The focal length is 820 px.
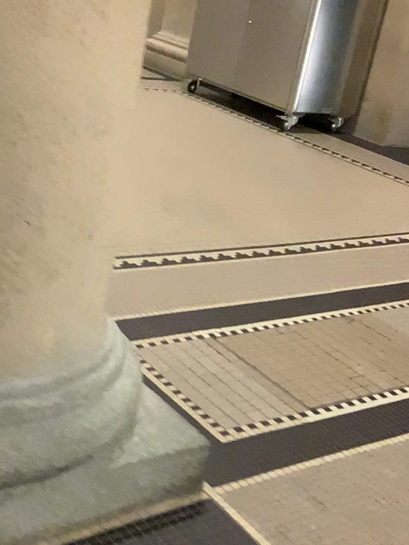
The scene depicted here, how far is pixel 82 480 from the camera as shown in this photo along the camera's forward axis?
137 cm

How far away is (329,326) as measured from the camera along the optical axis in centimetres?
244

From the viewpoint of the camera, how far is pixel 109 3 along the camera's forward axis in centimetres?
116

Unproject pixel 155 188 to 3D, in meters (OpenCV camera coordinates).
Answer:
(-0.21, -0.35, 3.49)

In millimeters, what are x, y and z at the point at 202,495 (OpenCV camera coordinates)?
(-4, 426, 1541)

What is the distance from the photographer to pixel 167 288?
98.3 inches

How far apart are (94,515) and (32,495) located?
0.13 metres

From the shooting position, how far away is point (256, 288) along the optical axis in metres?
2.64

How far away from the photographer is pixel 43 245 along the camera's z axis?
1.25 metres

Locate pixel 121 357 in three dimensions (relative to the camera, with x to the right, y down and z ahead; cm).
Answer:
(-16, 16, 154)

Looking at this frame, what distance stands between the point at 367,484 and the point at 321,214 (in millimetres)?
2022

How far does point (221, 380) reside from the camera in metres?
1.99

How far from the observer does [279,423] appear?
1854mm

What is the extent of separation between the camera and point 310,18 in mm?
4995
